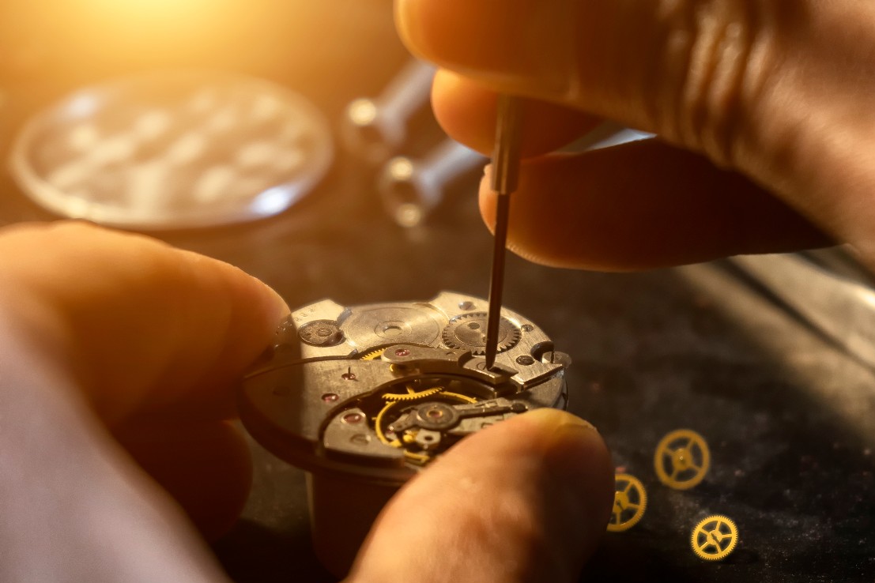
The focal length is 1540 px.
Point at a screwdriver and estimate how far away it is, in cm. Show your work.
Position in the image: (503, 197)
Opposite edges: (488, 368), (511, 97)
Apparent size = √((511 − 488)² + (368 − 97)²) = 272 px
Real size ≈ 2.6 cm
Distance from the camera = focal length × real size ÷ apparent size = 1540 × 2.6 ÷ 272 = 14.7 cm
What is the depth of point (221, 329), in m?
0.144
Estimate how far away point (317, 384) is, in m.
0.145
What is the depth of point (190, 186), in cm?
20.6
